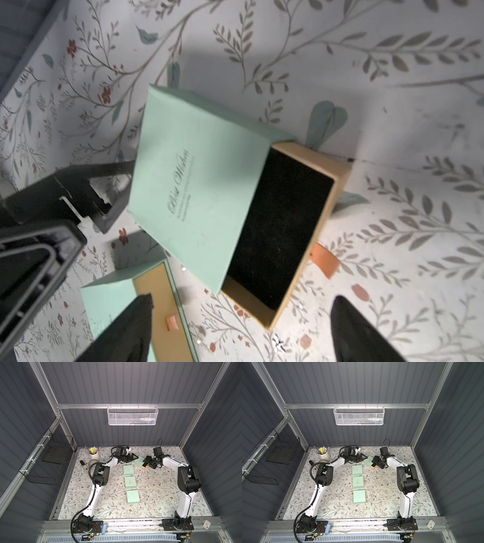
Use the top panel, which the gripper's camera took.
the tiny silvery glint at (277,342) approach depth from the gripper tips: 3.7 cm
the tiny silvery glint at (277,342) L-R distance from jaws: right by 2.3 cm
